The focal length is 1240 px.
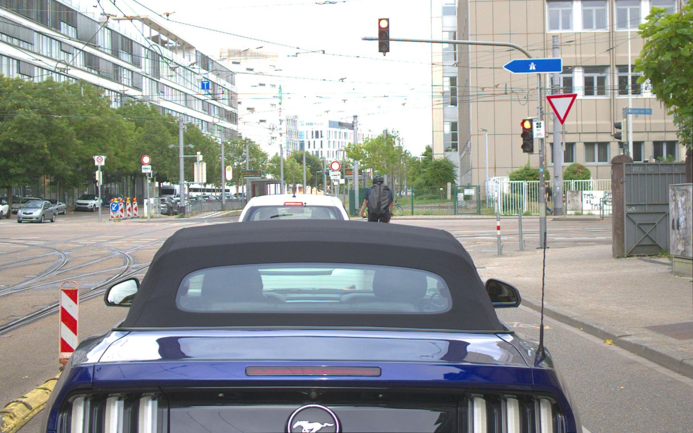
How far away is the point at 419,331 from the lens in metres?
4.34

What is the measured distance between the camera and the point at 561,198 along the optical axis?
6825cm

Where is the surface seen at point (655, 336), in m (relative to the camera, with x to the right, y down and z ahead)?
(3.18, 1.26, 12.62)

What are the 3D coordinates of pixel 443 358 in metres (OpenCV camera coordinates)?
(0.32, 0.47, 4.01)

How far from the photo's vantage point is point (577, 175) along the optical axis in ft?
243

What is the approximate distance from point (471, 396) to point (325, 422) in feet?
1.43

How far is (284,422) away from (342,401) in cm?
24

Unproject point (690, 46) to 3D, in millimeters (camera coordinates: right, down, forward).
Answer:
(7276, -3466, 25968)

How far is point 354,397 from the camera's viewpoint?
360 centimetres

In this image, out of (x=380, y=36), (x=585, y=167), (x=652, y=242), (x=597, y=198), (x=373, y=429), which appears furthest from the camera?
(x=585, y=167)

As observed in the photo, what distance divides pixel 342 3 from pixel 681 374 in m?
18.0

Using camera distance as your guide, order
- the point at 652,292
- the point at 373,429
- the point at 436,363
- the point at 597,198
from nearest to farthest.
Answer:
1. the point at 373,429
2. the point at 436,363
3. the point at 652,292
4. the point at 597,198

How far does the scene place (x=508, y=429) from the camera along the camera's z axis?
3.69m

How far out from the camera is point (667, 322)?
13619 millimetres

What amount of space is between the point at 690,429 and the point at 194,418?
17.2 feet

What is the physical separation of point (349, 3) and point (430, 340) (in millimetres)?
23725

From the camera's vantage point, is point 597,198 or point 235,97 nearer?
point 235,97

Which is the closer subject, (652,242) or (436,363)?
(436,363)

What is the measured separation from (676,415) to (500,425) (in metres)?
5.31

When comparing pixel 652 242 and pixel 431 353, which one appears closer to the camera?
pixel 431 353

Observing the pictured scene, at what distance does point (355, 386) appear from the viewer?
11.7 feet

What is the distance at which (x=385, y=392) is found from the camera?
3.57m

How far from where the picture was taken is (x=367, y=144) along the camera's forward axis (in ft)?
255
